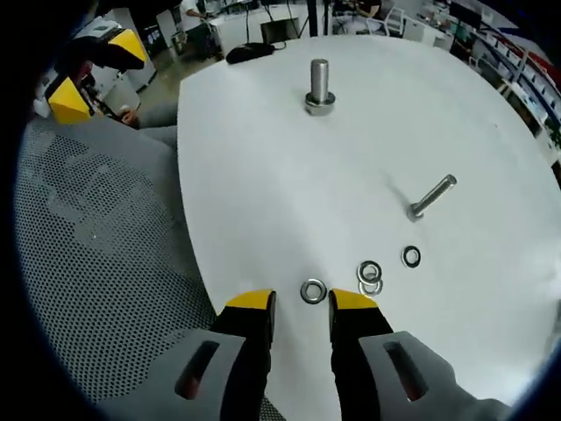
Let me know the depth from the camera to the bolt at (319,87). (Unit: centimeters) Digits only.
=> 16.8
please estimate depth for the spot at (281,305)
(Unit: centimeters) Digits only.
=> 12.6
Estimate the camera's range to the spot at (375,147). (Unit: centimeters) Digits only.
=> 17.5
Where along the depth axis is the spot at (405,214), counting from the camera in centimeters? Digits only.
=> 14.4
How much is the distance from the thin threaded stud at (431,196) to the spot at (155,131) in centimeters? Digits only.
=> 85.0
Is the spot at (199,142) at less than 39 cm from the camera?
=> Yes
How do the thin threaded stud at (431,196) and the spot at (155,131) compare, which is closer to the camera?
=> thin threaded stud at (431,196)
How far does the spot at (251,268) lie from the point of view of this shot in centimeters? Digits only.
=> 14.0
